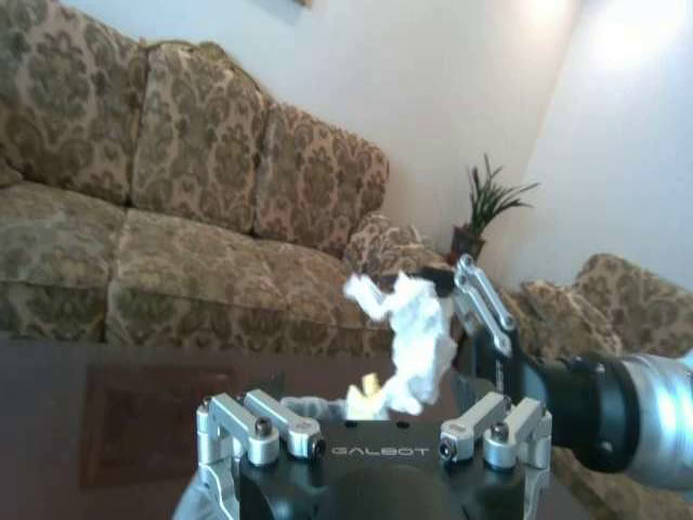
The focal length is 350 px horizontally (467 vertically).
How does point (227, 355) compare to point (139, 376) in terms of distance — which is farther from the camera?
point (227, 355)

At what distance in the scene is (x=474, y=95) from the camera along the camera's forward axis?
2.66 m

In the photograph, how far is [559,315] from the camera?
1.52m

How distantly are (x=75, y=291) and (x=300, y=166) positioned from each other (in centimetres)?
109.7

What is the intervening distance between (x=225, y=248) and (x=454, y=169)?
1.92m

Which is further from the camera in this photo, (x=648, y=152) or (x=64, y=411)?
(x=648, y=152)

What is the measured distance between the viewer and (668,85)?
2371mm

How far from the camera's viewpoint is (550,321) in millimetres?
1544

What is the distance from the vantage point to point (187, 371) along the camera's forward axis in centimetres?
78.0

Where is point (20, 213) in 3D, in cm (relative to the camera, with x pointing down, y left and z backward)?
(-11.0, 103.7, -109.7)

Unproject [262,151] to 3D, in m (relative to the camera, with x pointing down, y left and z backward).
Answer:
(-0.420, 0.450, -1.788)

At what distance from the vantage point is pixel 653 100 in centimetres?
242.5

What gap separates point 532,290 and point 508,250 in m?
1.73

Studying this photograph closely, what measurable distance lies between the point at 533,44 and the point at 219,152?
250.9 centimetres

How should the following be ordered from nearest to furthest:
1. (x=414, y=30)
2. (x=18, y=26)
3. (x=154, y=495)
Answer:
(x=154, y=495), (x=18, y=26), (x=414, y=30)

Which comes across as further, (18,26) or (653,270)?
(653,270)

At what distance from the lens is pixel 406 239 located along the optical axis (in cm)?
182.3

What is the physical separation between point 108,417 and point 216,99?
1302 mm

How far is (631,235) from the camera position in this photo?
244.7 cm

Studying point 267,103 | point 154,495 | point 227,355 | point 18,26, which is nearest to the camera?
point 154,495

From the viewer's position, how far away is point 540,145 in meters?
3.06

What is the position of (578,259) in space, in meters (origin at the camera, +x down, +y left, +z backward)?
(-0.010, -1.744, -2.686)

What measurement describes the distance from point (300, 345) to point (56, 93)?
1.18 meters
